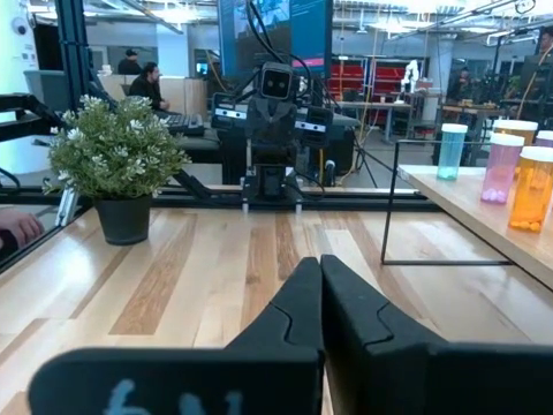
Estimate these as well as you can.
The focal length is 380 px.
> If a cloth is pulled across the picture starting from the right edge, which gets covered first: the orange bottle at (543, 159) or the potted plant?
the orange bottle
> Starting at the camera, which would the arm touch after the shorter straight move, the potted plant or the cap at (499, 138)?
the cap
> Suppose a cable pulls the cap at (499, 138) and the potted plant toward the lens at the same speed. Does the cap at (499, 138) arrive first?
yes
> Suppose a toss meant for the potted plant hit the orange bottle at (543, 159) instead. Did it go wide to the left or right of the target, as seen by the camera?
right
